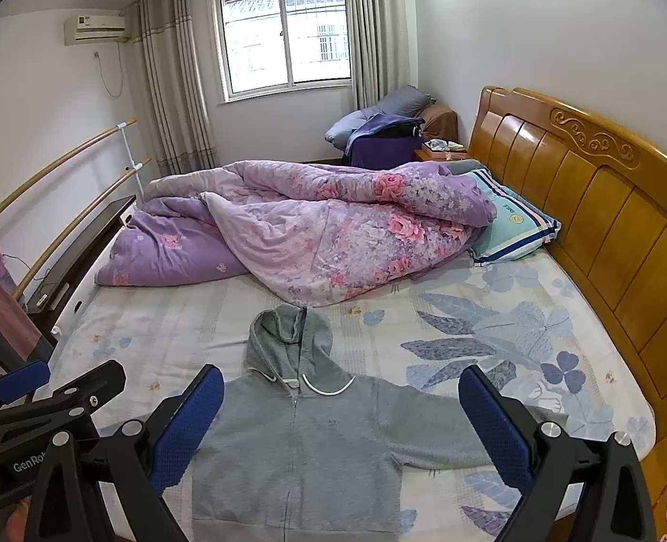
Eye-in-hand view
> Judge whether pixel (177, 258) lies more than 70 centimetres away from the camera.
yes
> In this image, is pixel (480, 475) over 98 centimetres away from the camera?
no
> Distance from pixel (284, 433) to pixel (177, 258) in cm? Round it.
roughly 77 centimetres
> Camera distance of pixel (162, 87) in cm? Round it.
roughly 231 centimetres
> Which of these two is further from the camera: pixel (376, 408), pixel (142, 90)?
pixel (142, 90)
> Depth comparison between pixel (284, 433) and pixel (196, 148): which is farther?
pixel (196, 148)
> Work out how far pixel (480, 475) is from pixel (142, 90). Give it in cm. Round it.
roughly 388 centimetres
